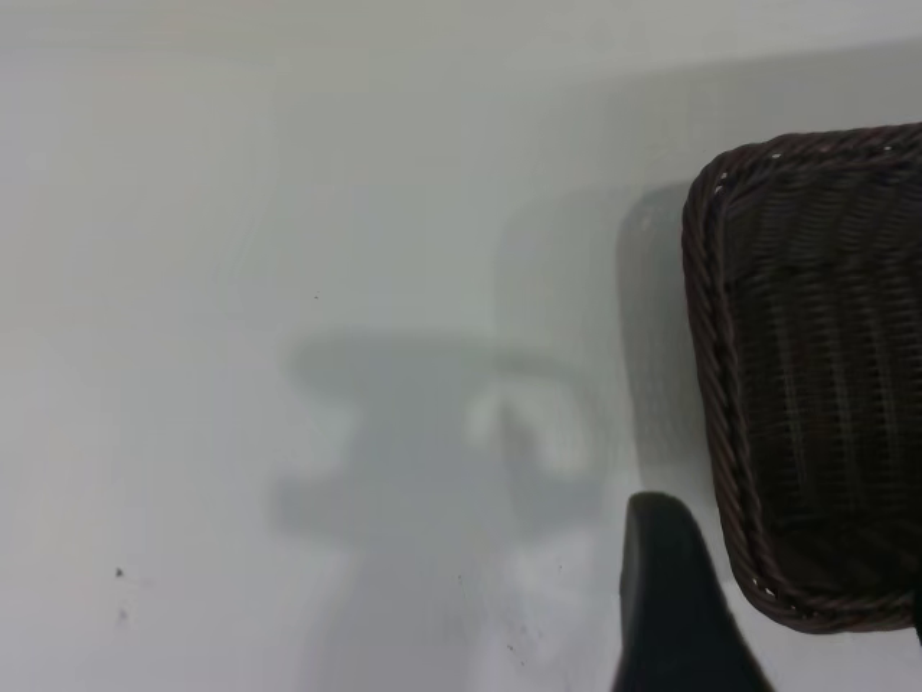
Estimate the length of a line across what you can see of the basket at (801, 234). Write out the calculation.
Actual span: about 20.0 cm
Edges: (802, 134), (802, 630)
Span in pixels = 630 - 134 = 496 px
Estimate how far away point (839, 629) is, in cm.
35.7
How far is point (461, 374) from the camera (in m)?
0.450
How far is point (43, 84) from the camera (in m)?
0.456
